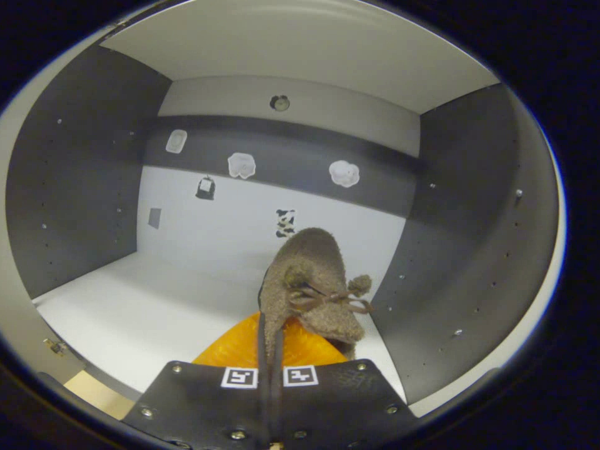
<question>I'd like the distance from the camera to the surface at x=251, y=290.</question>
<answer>The surface at x=251, y=290 sits about 32.6 centimeters away.</answer>
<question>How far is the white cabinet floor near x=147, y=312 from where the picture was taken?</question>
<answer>I'd say 18.0 centimeters.</answer>
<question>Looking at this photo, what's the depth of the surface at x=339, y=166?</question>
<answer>The depth is 29.6 centimeters.</answer>
